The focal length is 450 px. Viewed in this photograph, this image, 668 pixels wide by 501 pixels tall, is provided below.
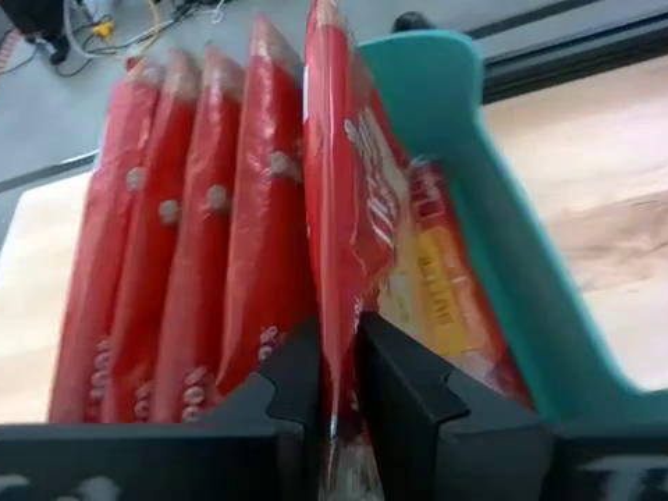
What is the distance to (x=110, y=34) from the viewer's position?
6.801 ft

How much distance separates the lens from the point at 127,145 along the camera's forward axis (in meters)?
0.133

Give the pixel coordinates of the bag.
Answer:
(338, 238)

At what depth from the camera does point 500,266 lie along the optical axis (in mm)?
209

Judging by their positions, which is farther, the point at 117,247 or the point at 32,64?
the point at 32,64

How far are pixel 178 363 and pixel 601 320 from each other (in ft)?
0.598

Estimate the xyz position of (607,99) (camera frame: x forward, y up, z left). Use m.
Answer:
(0.271, 0.087, -0.156)

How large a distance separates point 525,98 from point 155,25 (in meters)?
2.217

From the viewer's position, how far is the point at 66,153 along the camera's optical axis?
1.645 metres

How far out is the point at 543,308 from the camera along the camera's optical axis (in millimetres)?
174

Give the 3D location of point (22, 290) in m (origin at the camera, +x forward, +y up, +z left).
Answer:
(0.265, -0.025, 0.195)

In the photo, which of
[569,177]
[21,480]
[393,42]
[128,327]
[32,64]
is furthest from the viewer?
[32,64]

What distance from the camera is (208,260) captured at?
113 mm

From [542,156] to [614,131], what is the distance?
0.138ft

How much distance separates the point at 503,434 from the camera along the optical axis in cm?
4.4

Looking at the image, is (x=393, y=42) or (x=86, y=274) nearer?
(x=86, y=274)

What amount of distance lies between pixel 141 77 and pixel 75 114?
6.449 ft

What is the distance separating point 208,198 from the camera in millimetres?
121
